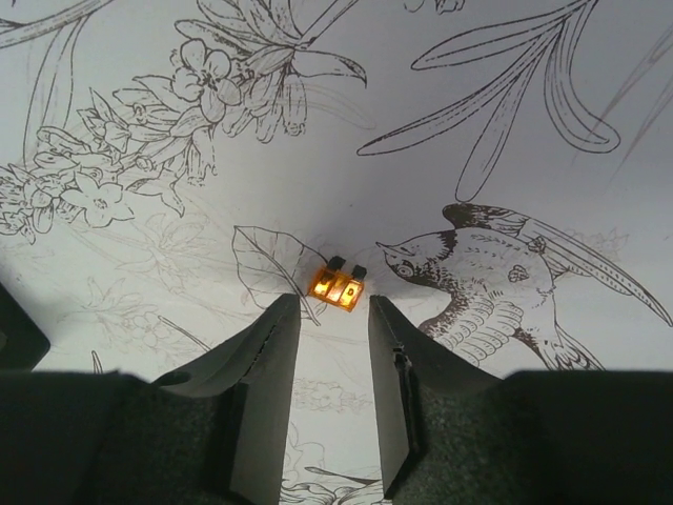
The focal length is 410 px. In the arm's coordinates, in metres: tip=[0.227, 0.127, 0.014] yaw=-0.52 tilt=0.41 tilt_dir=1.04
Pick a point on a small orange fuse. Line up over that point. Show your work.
Small orange fuse: pixel (338, 288)
Where the gripper would land: (324, 297)
Error right in the image ~ 0.005 m
Error up in the image ~ 0.003 m
Image right, in the arm's axes = (cos(yaw), sin(yaw)) = (cos(-0.52), sin(-0.52)) = (0.868, -0.497)
Image up, in the arm's axes = (-sin(yaw), cos(yaw)) = (0.497, 0.868)
Move = error right * image right + error up * image up = 0.005 * (0.868, -0.497) + 0.003 * (0.497, 0.868) = (0.006, 0.000) m
Target = tip + move = (0.227, 0.127) + (0.006, 0.000) = (0.233, 0.127) m
Length of the move = sqrt(0.006**2 + 0.000**2) = 0.006 m
Lined up to begin with (within 0.02 m)? 0.006 < 0.02, so yes
